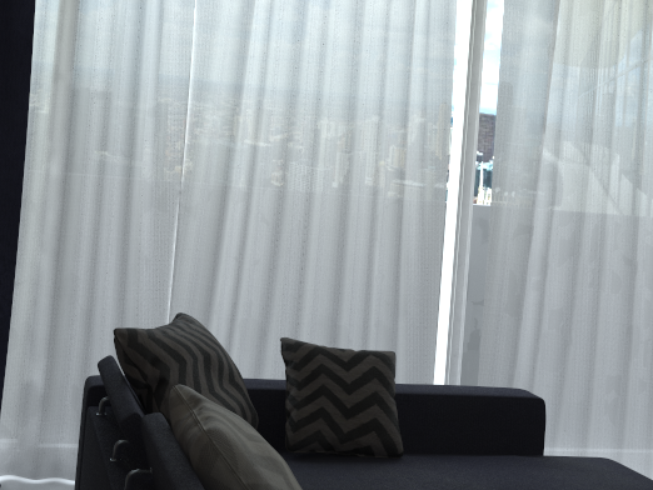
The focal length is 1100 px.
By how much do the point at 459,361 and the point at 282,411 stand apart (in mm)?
1199

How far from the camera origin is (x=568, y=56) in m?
4.66

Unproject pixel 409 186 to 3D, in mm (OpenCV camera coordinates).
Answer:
(346, -243, 4606)

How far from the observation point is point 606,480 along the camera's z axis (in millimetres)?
3749

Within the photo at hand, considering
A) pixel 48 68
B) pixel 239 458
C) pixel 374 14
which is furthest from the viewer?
pixel 374 14

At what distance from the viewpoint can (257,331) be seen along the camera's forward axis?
444 cm

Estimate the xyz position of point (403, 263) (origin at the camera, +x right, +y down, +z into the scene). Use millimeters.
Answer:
(317, 71, 4598)

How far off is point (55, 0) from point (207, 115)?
2.41ft

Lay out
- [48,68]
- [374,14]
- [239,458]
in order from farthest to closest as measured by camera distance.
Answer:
[374,14] → [48,68] → [239,458]

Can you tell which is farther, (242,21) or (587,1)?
(587,1)

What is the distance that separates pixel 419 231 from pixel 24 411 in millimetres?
1706

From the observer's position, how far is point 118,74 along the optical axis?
4236mm

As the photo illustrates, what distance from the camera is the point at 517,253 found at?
15.3 ft

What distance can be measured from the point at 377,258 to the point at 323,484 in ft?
4.72

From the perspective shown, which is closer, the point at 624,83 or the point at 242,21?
the point at 242,21

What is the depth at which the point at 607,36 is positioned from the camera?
15.5 ft

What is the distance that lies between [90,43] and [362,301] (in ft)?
4.93

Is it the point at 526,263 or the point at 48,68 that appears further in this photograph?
the point at 526,263

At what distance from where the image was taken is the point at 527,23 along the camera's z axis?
4630 millimetres

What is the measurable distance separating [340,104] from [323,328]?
91 cm

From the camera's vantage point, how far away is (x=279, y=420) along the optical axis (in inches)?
151

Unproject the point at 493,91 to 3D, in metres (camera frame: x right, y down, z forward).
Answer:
(0.73, -0.67, 4.82)

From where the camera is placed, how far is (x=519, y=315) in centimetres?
465
